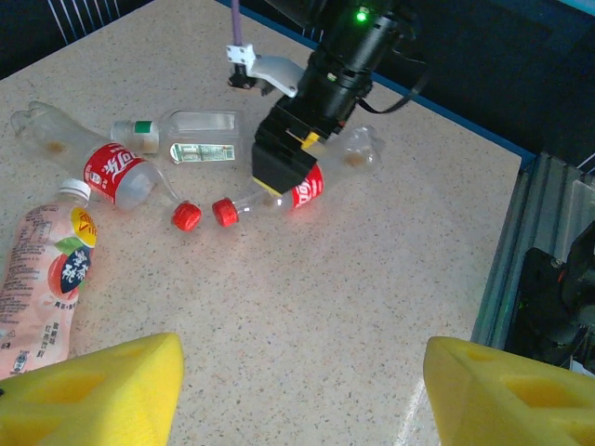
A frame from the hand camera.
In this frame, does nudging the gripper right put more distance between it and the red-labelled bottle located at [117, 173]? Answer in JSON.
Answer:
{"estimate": true}
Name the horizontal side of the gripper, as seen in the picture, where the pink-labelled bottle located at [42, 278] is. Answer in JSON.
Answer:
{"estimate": "left"}
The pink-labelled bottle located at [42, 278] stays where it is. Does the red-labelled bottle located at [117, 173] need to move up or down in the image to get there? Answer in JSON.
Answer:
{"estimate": "down"}
